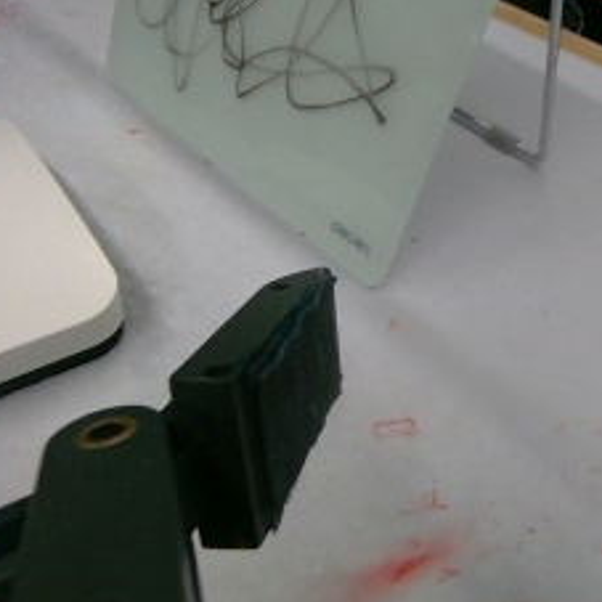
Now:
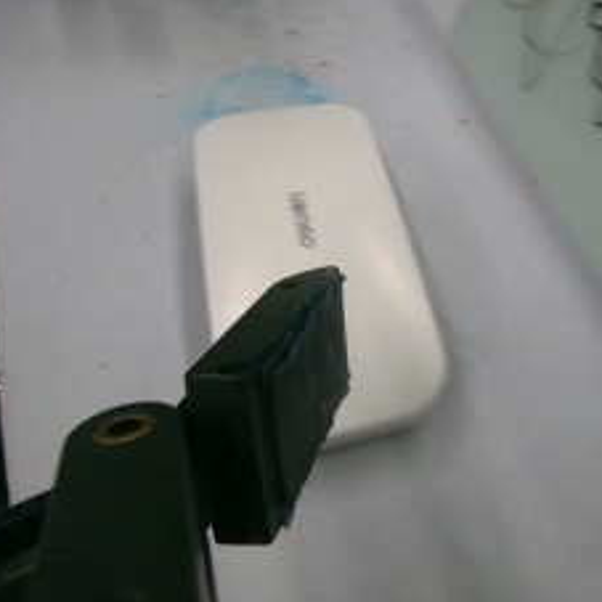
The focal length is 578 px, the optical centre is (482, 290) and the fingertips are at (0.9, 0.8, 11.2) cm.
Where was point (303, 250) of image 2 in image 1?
out of view
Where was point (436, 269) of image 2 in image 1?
[117, 238]
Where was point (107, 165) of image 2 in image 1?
out of view
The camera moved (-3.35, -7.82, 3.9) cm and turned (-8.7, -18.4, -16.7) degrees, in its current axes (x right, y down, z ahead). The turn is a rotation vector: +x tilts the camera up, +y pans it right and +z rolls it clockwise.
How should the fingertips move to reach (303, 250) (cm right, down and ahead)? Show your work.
In image 1: out of view, so can't triangulate
Depth ≈ 18.1 cm
Right of the camera = (x - centre x) * depth / focal length = (303 - 482) * 18.1 / 578 = -5.6 cm
Down from the camera = (y - centre y) * depth / focal length = (250 - 290) * 18.1 / 578 = -1.3 cm
From the fingertips = (right, down, depth) - fingertips = (-5.6, -1.3, 18.1) - (0.9, 0.8, 11.2) = (-6.5, -2.1, 6.9) cm
If I closed now, would that point be between the fingertips? no
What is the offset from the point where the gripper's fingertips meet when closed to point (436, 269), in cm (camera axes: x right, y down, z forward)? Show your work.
In image 1: (117, 238)
Lens distortion: small
Without the rotation = (117, 238) rotated by (8.7, 18.4, 16.7) degrees = (368, 92)
Disparity in y = 92 - 269 = -177 px
Pixels from centre = 92 - 290 = -198 px
Depth = (focal length * move down - pixels from centre * move ahead) / disparity = (578 * (-7.82) - (-198) * 3.9) / (-177) = (-4519.96 - (-772.2)) / (-177) = -3747.76 / (-177) = 21.2 cm
Right of the camera = (x - centre x) * depth / focal length = (436 - 482) * 21.2 / 578 = -1.7 cm
Down from the camera = (y - centre y) * depth / focal length = (269 - 290) * 21.2 / 578 = -0.8 cm
From the fingertips = (right, down, depth) - fingertips = (-1.7, -0.8, 21.2) - (0.9, 0.8, 11.2) = (-2.6, -1.6, 10.0) cm
If I closed now, would that point be between the fingertips? no
